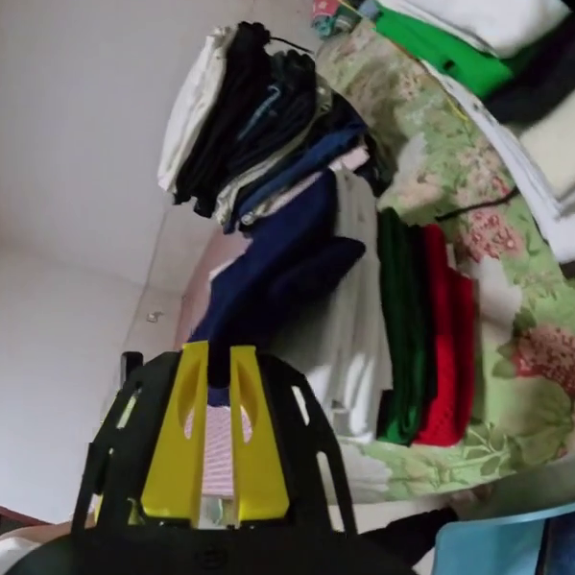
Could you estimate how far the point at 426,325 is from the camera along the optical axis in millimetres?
240

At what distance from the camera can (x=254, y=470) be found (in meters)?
0.060

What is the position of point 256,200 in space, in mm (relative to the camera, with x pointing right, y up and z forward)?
(-57, 179, 548)

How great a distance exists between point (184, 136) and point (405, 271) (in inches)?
16.85

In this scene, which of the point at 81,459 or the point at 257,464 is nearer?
the point at 257,464

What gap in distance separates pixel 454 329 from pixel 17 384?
2463mm

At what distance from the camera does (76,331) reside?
1777 millimetres

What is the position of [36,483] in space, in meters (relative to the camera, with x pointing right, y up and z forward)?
(-1.681, -1.294, 0.969)

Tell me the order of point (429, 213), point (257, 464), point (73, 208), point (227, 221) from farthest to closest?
point (73, 208)
point (227, 221)
point (429, 213)
point (257, 464)

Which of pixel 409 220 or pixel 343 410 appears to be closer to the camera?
pixel 343 410

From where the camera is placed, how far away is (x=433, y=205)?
1.241 ft

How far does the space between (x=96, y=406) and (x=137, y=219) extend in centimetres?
149.1

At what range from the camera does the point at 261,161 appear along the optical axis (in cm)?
48.8

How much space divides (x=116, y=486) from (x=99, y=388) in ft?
7.299

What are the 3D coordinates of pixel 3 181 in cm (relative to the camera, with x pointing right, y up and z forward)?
(-216.2, 103.9, 133.6)

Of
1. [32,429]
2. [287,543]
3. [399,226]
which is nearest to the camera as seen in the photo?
[287,543]

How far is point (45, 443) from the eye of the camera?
116.4cm

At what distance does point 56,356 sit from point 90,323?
0.420 meters

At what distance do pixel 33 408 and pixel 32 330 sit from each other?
0.682 m

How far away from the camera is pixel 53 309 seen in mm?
1763

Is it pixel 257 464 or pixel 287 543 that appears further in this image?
pixel 257 464

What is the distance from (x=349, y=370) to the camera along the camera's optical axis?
190 mm

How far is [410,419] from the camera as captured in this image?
0.206 metres
